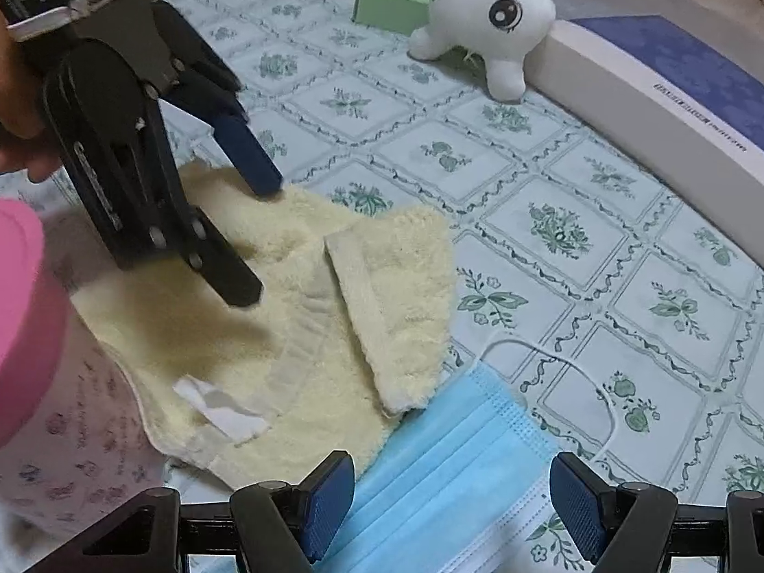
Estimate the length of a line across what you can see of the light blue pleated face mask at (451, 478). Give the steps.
Real size ≈ 8.0 cm
Edge pixels: (397, 429), (520, 542)
Size in pixels = √((520 - 397)² + (542 - 429)²) = 167 px
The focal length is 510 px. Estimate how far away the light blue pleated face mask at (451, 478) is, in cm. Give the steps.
Depth = focal length · real size / size in pixels = 510 · 8.0 / 167 = 24.4 cm
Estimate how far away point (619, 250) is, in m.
0.343
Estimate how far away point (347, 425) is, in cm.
23.7
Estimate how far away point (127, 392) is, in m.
0.190
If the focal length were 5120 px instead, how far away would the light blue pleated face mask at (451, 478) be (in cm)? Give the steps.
Depth = focal length · real size / size in pixels = 5120 · 8.0 / 167 = 245.3 cm
